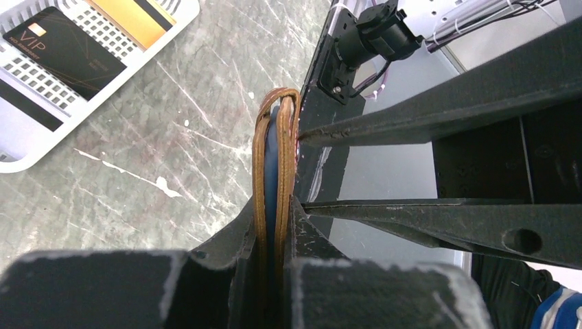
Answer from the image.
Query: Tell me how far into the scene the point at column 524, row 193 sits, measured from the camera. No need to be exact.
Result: 116 mm
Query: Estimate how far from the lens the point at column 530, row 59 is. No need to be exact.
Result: 94 mm
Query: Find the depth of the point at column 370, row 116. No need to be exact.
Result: 120 mm
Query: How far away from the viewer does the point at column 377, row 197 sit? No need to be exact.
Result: 545 mm
